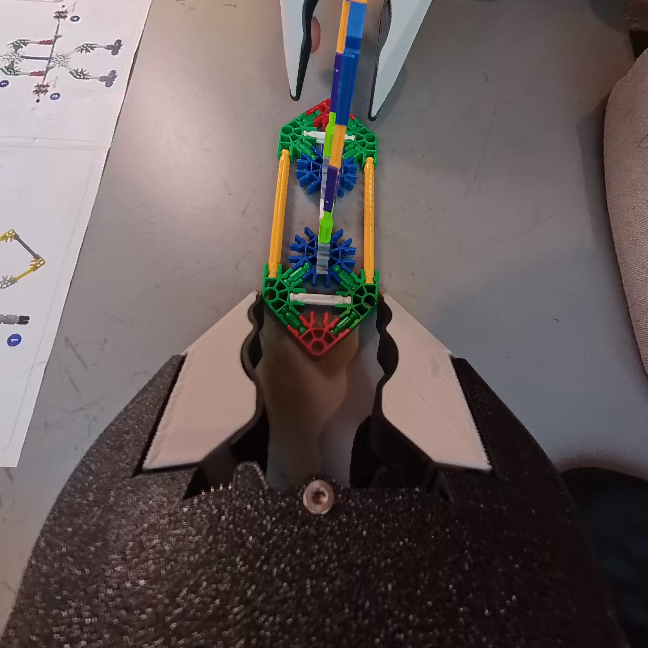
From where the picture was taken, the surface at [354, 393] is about 14.2 centimetres away.
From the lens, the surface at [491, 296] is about 15.7 centimetres away.
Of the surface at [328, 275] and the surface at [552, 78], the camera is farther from the surface at [552, 78].
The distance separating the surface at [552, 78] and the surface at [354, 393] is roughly 27.3 centimetres.
